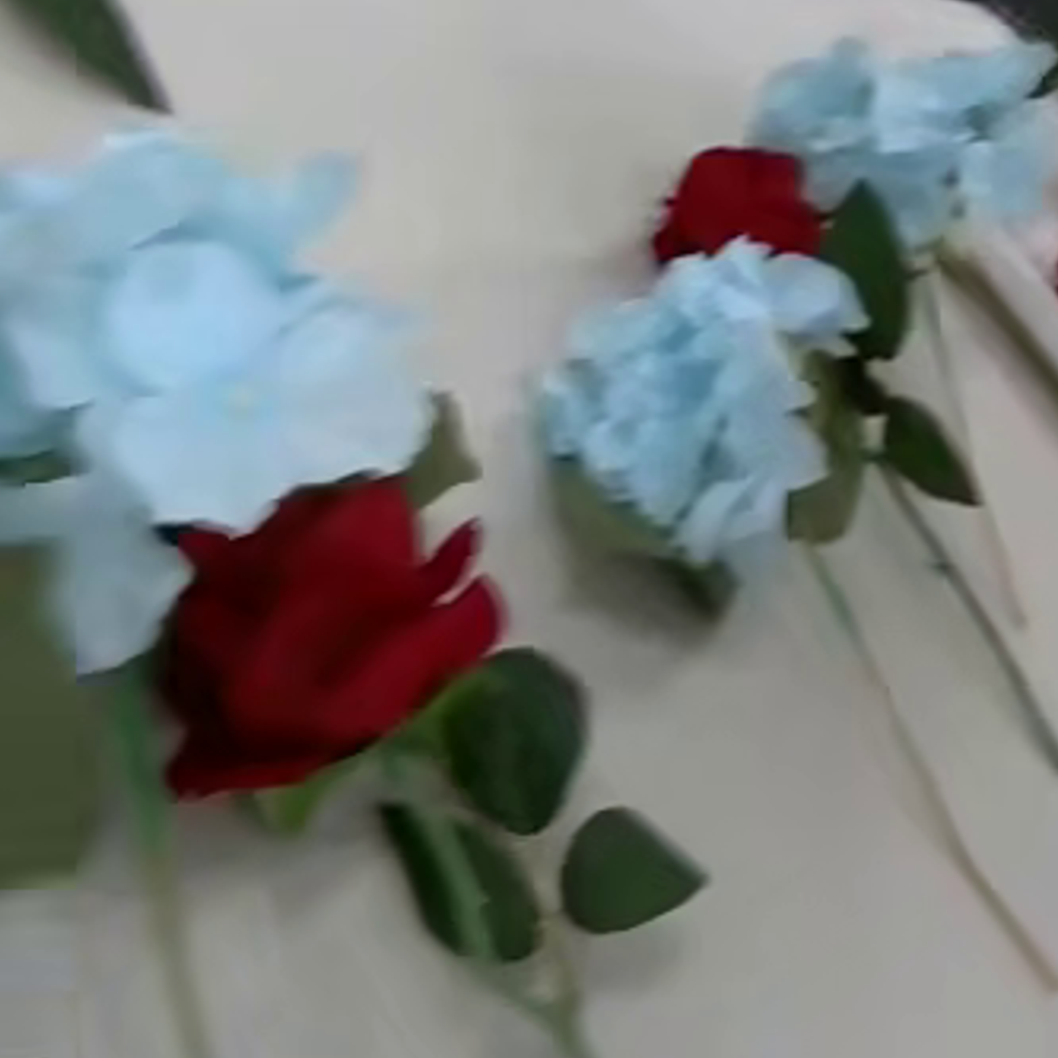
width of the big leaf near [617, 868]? Around 2.8 cm.
